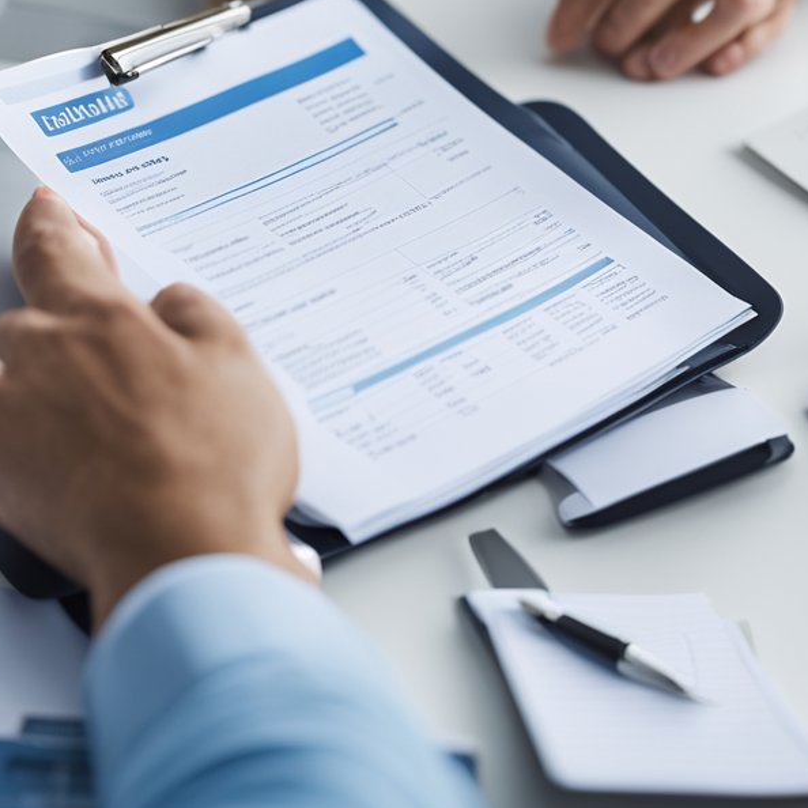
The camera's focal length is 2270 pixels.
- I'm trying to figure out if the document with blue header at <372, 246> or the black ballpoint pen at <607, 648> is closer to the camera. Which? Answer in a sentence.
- Between the document with blue header at <372, 246> and the black ballpoint pen at <607, 648>, the one that comes first in depth is the black ballpoint pen.
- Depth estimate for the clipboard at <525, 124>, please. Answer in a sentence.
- From where the picture was taken, the clipboard at <525, 124> is about 113.0 centimeters away.
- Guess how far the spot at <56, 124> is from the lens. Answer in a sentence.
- In this image, the depth of the spot at <56, 124> is roughly 104.4 centimeters.
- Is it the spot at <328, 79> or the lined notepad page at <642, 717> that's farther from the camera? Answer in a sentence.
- Of the spot at <328, 79> and the lined notepad page at <642, 717>, the camera is farther from the spot at <328, 79>.
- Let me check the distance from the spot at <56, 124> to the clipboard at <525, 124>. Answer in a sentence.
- The spot at <56, 124> and the clipboard at <525, 124> are 24.1 centimeters apart.
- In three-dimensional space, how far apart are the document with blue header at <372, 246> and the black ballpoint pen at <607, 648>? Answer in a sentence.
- The distance separating the document with blue header at <372, 246> and the black ballpoint pen at <607, 648> is roughly 23.9 centimeters.
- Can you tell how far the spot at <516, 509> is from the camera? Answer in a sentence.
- Relative to the camera, the spot at <516, 509> sits at a depth of 96.0 centimeters.
